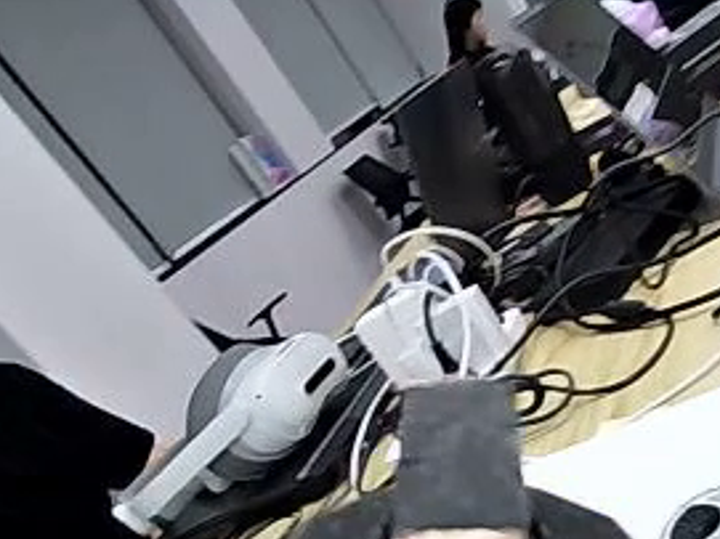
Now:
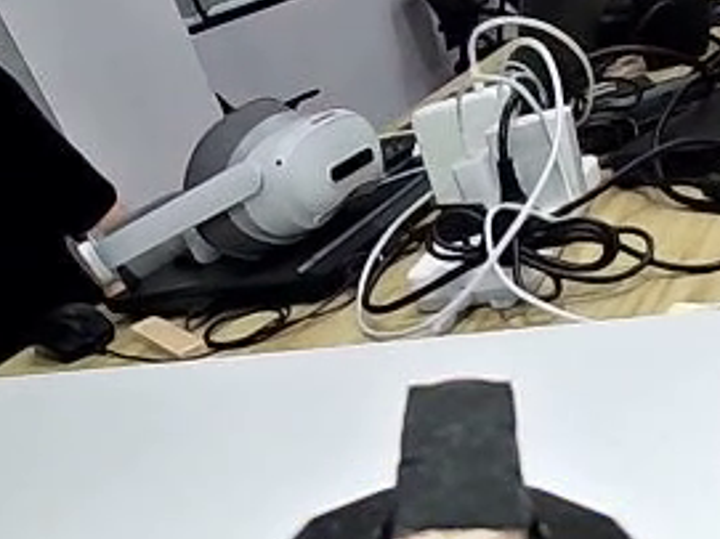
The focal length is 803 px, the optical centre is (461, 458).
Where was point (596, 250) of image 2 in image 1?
[528, 397]
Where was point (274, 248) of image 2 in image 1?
[274, 463]
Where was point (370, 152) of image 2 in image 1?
[332, 360]
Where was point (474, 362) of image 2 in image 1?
hidden
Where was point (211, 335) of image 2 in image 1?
out of view
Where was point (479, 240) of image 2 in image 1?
hidden
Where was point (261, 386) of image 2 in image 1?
out of view
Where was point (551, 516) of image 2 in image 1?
on the gripper
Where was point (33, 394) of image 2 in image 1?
out of view
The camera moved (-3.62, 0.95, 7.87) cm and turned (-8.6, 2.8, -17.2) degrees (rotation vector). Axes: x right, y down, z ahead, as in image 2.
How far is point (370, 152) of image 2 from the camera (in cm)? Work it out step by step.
In image 1: (332, 360)
Lens distortion: small
Corrected for the turn = (332, 360) rotated by (8.6, -2.8, 17.2) degrees = (342, 193)
Shift in y = 193 − 152 = 41 px
Pixels from centre = 193 − 458 = -265 px
Depth = (focal length × move down − pixels from centre × move ahead) ÷ shift = (803 × 0.95 − (-265) × 7.87) ÷ 41 = (762.85 − (-2085.55)) ÷ 41 = 2848.4 ÷ 41 = 69.5 cm
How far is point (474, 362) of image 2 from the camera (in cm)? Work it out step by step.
In image 1: hidden, so can't triangulate
Depth ≈ 44.0 cm
